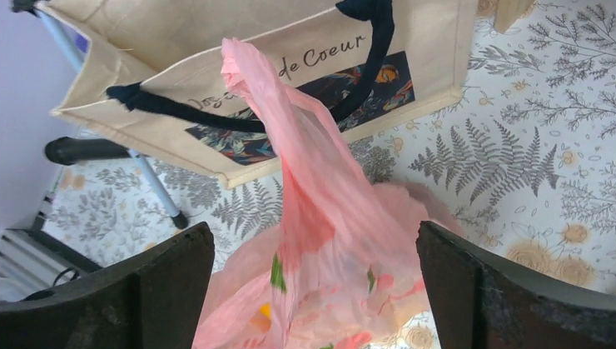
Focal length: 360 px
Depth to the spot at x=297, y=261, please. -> 21.7 cm
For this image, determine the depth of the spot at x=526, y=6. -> 41.3 cm
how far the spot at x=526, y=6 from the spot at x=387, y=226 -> 35.6 cm
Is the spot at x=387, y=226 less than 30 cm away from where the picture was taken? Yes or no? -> yes
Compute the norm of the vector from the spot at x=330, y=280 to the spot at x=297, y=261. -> 3.2 cm
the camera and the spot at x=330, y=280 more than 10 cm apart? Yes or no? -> yes
